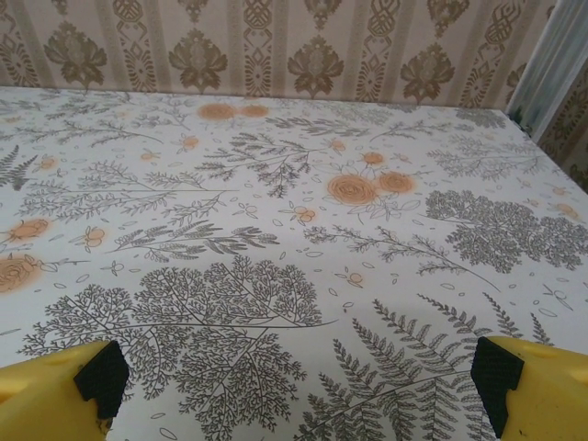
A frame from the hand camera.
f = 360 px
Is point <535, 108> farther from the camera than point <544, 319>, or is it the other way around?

point <535, 108>

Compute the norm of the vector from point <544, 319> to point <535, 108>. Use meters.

0.341

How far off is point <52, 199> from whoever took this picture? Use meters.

0.264

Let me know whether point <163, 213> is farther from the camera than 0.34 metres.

No

